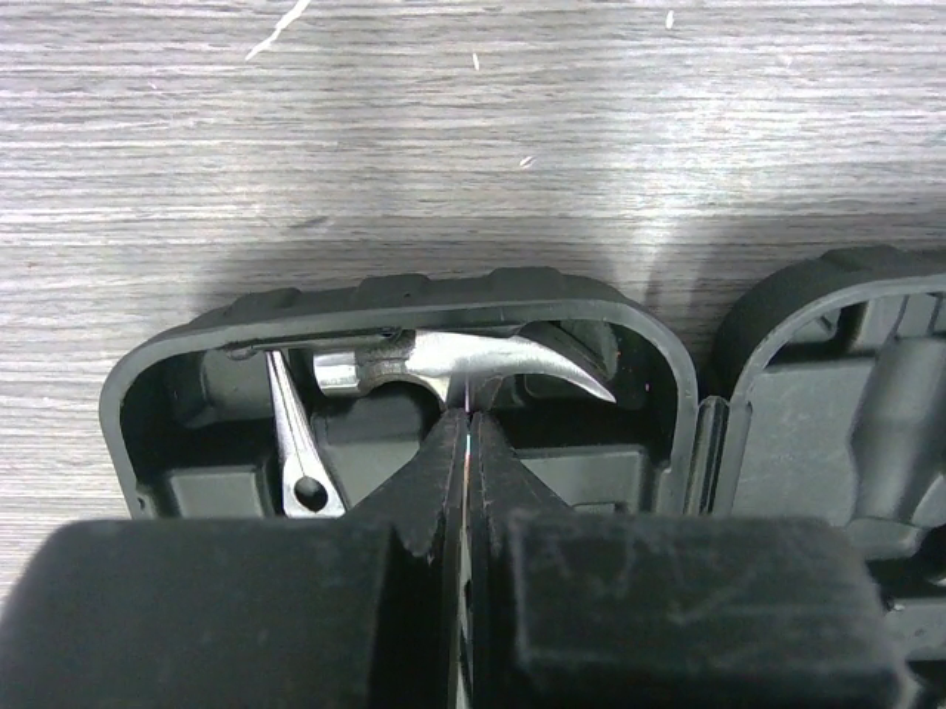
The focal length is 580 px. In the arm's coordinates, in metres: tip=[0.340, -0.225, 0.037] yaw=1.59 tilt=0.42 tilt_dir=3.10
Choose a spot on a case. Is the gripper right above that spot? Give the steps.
Case: at (813, 417)
Where the gripper would land: (459, 381)
Gap right in the picture ≈ 0.097 m
Gap up in the picture ≈ -0.001 m
Picture right, in the arm's axes = (cos(yaw), sin(yaw)) = (cos(1.59), sin(1.59)) = (-0.019, 1.000)
Picture up, in the arm's axes = (-sin(yaw), cos(yaw)) = (-1.000, -0.019)
Move = gap right · picture right + gap up · picture up = 0.097 · (-0.019, 1.000) + (-0.001) · (-1.000, -0.019) = (-0.001, 0.097) m
Target = tip + move = (0.340, -0.225) + (-0.001, 0.097) = (0.339, -0.128) m
Length of the move = √((-0.001)² + 0.097²) = 0.097 m
Lined up (within 0.02 m)? 0.097 ≥ 0.02, so no
